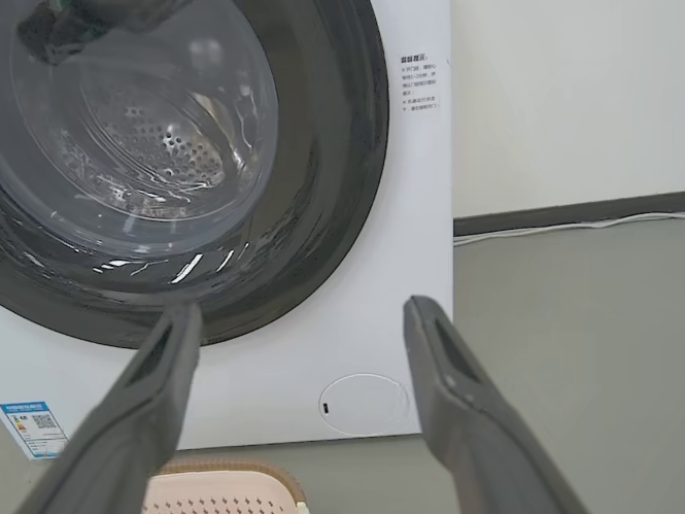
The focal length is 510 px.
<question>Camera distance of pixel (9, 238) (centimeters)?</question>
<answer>I'd estimate 50.5cm.</answer>
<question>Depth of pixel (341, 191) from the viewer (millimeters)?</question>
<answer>The depth is 473mm.</answer>
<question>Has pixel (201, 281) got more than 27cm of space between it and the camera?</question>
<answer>Yes</answer>
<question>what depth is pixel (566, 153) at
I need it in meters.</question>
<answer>Roughly 0.961m from the viewpoint.</answer>
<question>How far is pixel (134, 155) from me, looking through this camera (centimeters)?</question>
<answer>It's roughly 50.7cm from the lens.</answer>
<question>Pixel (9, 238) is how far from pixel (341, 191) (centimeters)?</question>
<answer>About 35.3cm apart.</answer>
